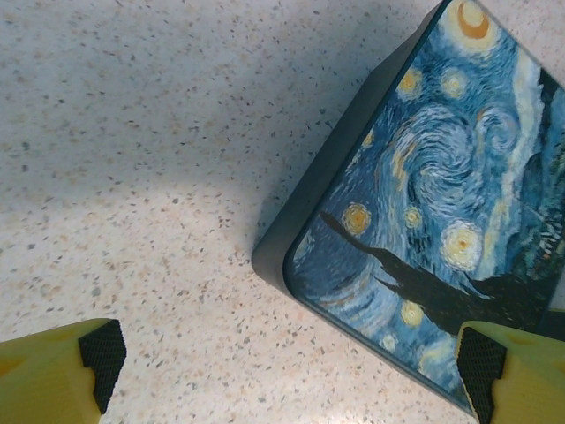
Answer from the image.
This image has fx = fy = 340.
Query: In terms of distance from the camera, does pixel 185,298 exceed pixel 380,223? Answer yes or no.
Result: yes
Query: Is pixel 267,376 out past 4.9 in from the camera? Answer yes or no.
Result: yes
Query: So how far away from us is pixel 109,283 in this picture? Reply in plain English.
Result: Along the camera's viewing axis, pixel 109,283 is 7.1 in out.
